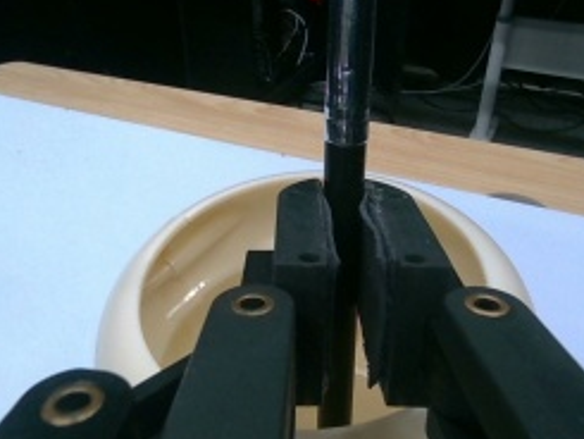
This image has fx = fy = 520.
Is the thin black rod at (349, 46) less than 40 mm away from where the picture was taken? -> No
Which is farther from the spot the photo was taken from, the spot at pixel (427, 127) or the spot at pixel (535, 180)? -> The spot at pixel (427, 127)
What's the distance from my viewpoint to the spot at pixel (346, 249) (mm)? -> About 100 mm
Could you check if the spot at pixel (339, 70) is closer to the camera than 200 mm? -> Yes
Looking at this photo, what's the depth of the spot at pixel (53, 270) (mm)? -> About 274 mm
